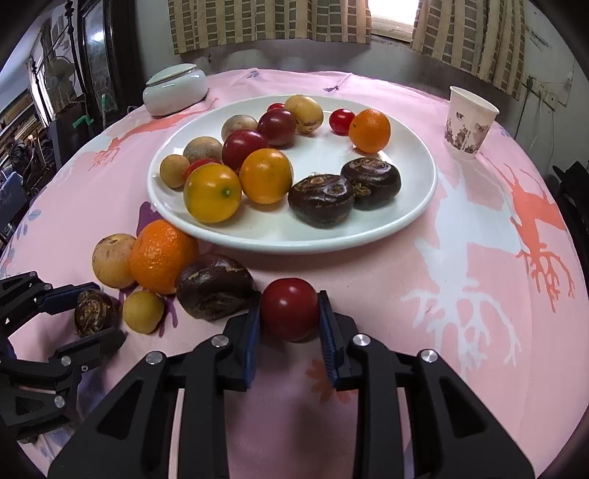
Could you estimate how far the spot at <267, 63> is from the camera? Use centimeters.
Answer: 79 cm.
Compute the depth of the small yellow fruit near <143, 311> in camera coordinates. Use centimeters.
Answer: 10 cm.
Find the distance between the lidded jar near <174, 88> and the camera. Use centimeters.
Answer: 30 cm.
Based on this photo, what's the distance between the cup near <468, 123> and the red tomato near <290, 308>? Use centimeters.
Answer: 28 cm.
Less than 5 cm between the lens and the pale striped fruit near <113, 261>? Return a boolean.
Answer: False
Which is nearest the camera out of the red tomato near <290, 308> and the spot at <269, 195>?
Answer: The red tomato near <290, 308>.
